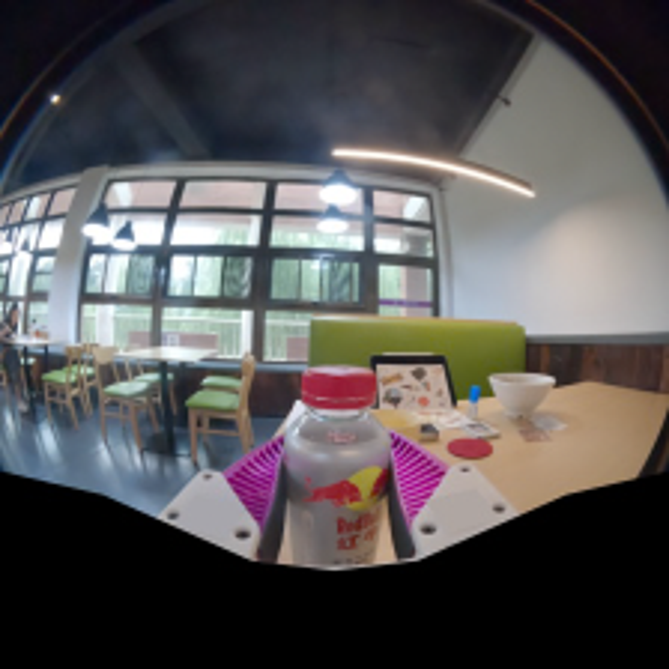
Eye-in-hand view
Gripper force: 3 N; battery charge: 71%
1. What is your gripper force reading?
It reads 3 N.
2. What distance is the spot at pixel (x=443, y=312) from the camera at? Measure in feet. Round it. Number only.
11
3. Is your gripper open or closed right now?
My gripper is partly open, with its fingers on either side of a bottle.
4. Work out whether the spot at pixel (x=210, y=249) or the white bowl seen at (x=521, y=392) is the more distant one.
spot at pixel (x=210, y=249)
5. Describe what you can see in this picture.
A bottle with a red cap sits between purple gripper fingers in a cafe-like room, with a white bowl and a laptop on a wooden table, a green bench, green-seated chairs and large windows.
6. Along the viewing direction, how far away is the green booth seat seen at (x=374, y=341)? Measure in feet. Round it. Number only.
4
7. Need the farther of the spot at pixel (x=237, y=443) and the spot at pixel (x=309, y=156) from the camera.
spot at pixel (x=309, y=156)
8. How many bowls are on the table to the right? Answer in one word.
One
